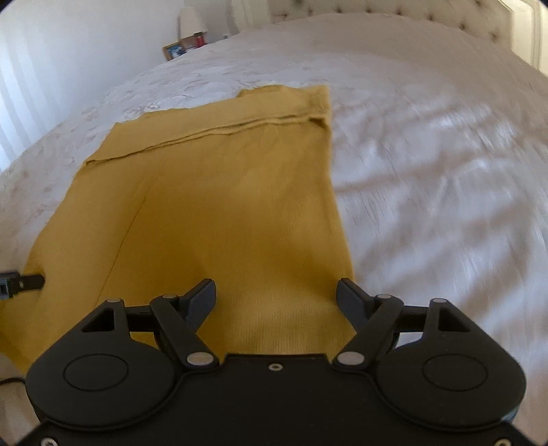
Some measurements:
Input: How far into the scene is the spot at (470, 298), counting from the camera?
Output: It's about 12.7 cm away.
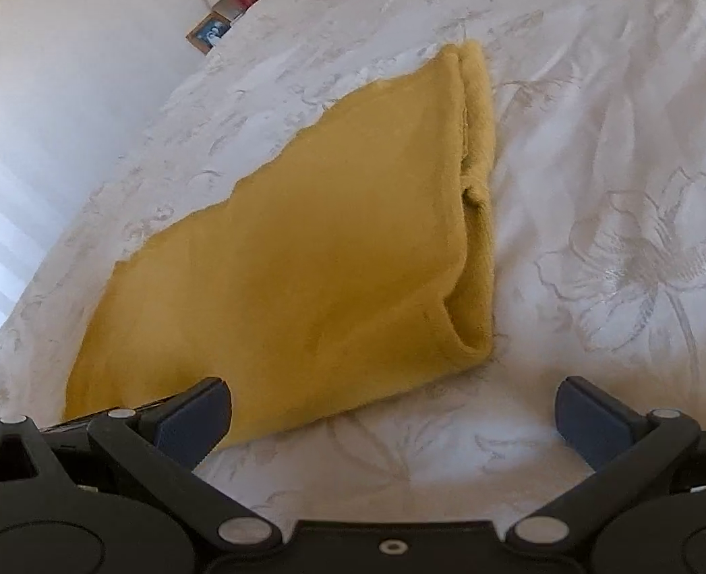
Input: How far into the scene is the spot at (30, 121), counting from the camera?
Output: It's about 120.9 cm away.
